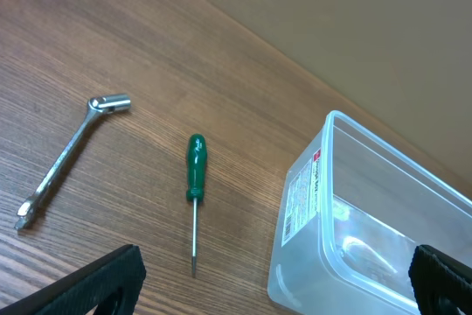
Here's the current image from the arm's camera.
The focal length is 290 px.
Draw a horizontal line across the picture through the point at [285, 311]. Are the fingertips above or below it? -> The fingertips appear above the point at [285, 311] in the picture.
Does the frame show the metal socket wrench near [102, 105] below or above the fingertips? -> In the frame, the metal socket wrench near [102, 105] is above the fingertips.
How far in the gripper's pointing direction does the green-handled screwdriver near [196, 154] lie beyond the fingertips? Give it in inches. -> The green-handled screwdriver near [196, 154]: 6.9 in.
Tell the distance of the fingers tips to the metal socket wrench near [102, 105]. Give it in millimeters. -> approx 233 mm
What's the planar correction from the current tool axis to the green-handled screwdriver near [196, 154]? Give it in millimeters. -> Move 79 mm to the left and 44 mm down.
